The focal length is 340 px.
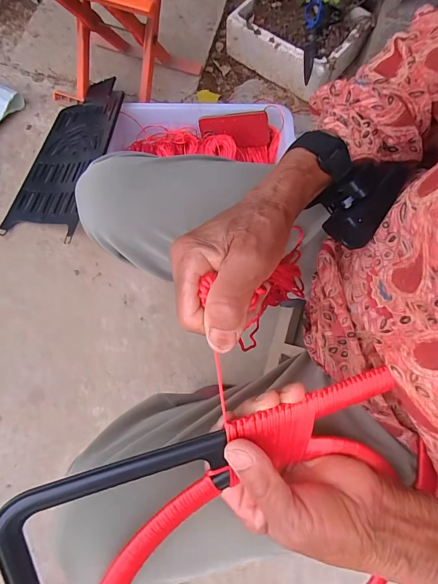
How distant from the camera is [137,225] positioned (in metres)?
0.314

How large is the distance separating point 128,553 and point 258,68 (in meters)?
1.042

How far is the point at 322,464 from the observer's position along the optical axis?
25.1 cm

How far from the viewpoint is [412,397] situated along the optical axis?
25.4 centimetres

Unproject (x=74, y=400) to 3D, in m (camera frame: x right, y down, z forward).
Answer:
(-0.287, 0.209, 0.677)

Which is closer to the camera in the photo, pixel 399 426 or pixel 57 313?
pixel 399 426

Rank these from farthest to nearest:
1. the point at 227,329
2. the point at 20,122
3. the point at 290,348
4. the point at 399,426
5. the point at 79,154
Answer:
the point at 20,122
the point at 79,154
the point at 290,348
the point at 399,426
the point at 227,329

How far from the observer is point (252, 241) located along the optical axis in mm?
204

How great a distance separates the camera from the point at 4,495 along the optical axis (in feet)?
2.000

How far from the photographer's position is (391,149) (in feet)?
0.911

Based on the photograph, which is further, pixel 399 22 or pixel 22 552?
pixel 399 22

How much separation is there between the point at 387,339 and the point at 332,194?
0.118 meters

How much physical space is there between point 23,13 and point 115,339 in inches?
41.89

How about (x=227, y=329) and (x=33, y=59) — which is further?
(x=33, y=59)

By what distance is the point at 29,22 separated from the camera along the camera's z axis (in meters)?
0.931

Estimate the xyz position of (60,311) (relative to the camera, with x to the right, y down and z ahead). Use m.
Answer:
(-0.337, 0.036, 0.708)

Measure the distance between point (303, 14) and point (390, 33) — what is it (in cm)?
22.9

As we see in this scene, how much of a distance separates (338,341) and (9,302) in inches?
26.56

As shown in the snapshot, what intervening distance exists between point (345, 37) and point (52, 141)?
78.1 centimetres

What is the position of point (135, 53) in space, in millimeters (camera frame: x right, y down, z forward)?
(-232, -667, 864)

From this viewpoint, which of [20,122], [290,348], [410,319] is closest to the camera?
[410,319]

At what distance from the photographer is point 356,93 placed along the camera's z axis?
10.11 inches

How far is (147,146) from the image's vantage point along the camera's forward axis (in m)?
0.720
